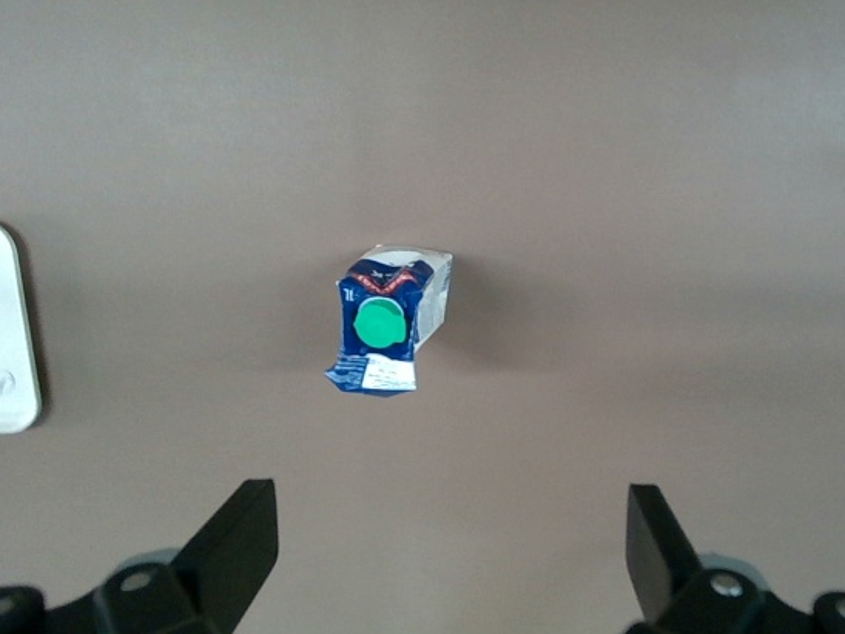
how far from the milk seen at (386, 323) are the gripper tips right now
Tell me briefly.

Estimated at 24.5 cm.

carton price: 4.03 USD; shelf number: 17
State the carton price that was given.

The carton price given is 4.03 USD.

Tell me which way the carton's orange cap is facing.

The carton's cap is green rather than orange, and it faces up toward the camera.

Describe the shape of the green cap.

Round, like a disc

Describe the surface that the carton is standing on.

It is a plain, smooth, greyish-beige surface.

